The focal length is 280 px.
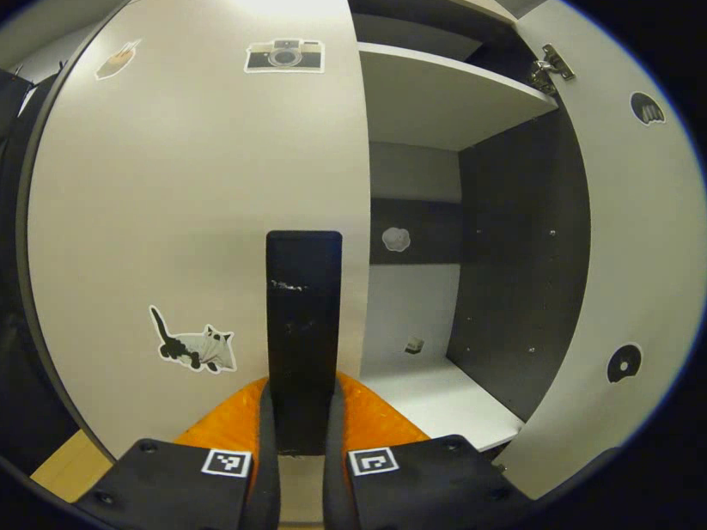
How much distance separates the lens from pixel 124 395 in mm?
135

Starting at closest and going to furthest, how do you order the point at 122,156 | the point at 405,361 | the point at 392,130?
the point at 122,156, the point at 392,130, the point at 405,361

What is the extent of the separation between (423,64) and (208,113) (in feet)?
0.637

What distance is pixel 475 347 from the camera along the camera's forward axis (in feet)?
1.295

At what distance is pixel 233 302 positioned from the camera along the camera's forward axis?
13.7 centimetres

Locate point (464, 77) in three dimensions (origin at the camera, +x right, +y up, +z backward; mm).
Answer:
(122, 199, -193)

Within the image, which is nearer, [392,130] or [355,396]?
[355,396]

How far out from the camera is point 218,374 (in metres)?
0.142

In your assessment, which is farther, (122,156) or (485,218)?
(485,218)

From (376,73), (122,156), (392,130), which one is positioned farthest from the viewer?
(392,130)

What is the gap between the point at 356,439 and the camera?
79 mm

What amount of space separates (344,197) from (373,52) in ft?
0.542

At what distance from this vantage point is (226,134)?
0.400ft

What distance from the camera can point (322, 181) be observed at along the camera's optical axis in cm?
13.5

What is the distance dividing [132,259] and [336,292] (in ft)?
0.402

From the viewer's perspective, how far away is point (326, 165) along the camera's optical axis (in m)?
0.134

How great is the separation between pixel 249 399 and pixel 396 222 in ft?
1.211

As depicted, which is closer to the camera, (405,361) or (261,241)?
(261,241)

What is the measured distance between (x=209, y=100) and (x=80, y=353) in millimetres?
234

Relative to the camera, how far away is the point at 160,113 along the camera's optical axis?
0.364ft

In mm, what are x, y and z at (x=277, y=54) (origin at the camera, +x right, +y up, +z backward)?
(-37, 148, -118)

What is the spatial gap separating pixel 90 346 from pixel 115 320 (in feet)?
0.156

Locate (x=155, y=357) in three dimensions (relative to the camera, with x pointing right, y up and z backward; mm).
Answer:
(-123, -72, -134)
